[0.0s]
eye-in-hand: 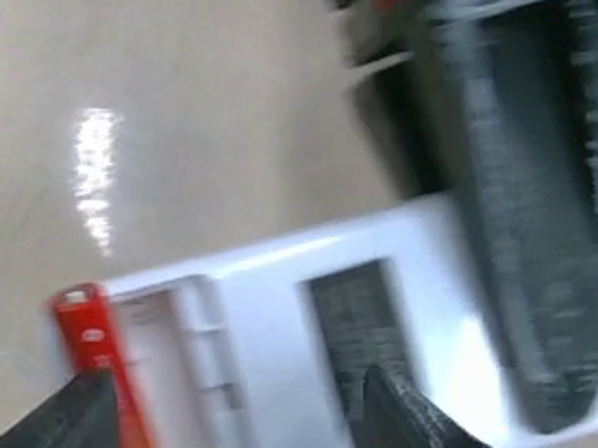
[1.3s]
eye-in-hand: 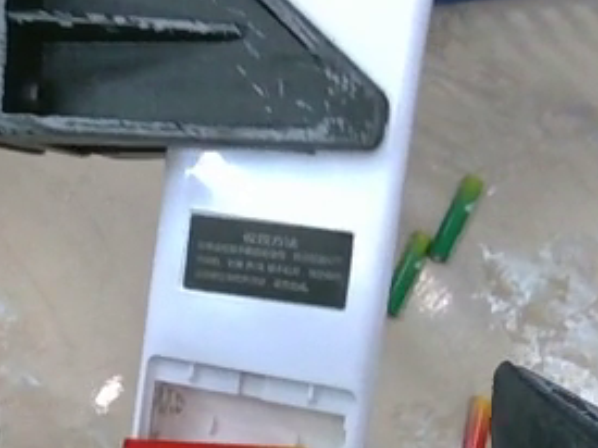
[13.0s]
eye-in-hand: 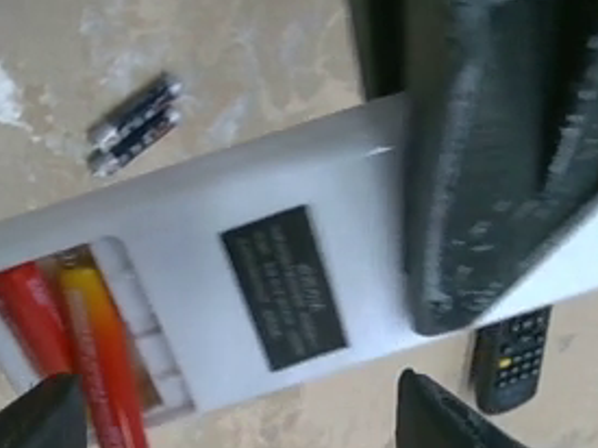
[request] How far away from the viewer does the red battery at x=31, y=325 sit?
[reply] 16 cm.
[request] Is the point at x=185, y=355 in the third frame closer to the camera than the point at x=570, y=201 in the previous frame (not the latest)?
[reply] Yes.
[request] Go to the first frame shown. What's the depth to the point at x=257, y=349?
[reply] 16 cm.
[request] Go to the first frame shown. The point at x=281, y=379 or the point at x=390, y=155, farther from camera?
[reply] The point at x=390, y=155.
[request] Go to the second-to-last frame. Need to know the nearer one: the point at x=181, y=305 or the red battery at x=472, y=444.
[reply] The point at x=181, y=305.
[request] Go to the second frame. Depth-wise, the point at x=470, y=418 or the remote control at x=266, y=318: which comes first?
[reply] The remote control at x=266, y=318.
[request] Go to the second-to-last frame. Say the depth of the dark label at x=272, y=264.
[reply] 19 cm.
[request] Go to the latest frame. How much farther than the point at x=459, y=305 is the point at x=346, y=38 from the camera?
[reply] 23 cm.
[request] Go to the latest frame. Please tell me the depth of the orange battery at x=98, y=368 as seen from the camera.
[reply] 16 cm.
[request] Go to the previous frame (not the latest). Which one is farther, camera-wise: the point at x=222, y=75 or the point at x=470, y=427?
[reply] The point at x=470, y=427.
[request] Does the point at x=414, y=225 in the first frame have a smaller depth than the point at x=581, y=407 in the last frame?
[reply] Yes.
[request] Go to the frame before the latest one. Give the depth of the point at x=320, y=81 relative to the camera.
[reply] 18 cm.
